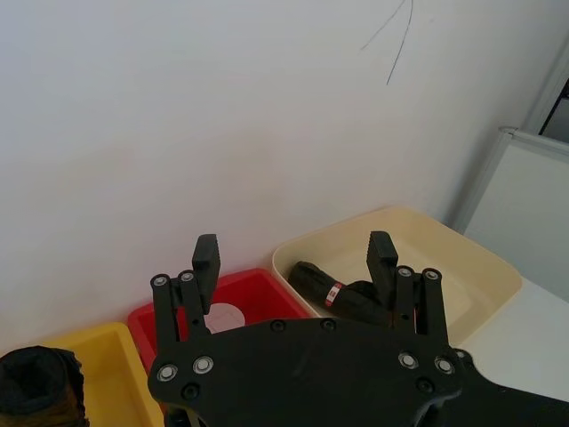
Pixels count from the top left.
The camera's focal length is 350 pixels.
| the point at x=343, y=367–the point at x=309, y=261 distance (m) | 0.479 |
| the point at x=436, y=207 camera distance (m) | 0.943 |
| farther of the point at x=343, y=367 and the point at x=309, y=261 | point at x=309, y=261 |
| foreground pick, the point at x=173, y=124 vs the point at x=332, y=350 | point at x=332, y=350 |
